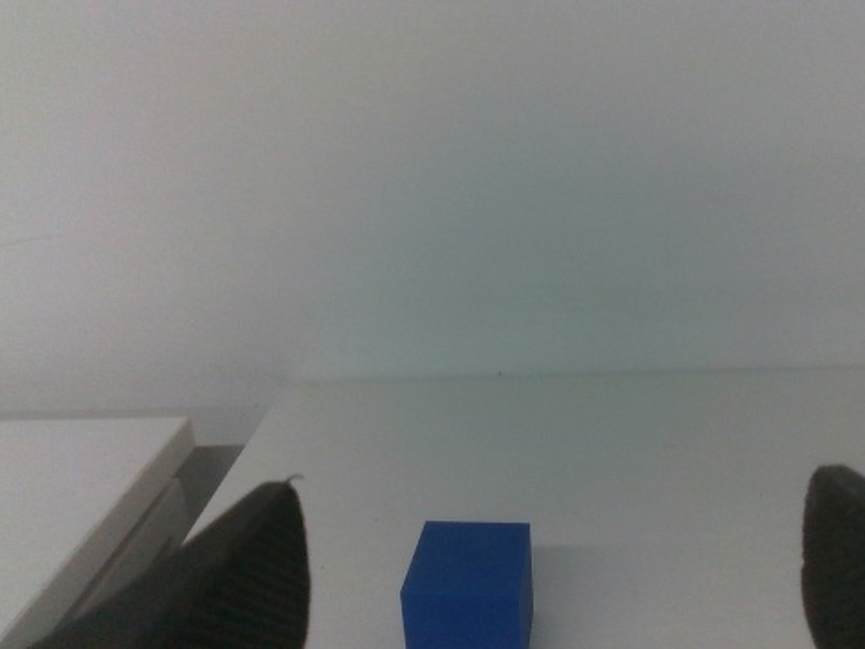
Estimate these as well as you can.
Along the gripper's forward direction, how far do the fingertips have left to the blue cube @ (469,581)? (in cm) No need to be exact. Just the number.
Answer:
18
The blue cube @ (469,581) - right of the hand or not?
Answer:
No.
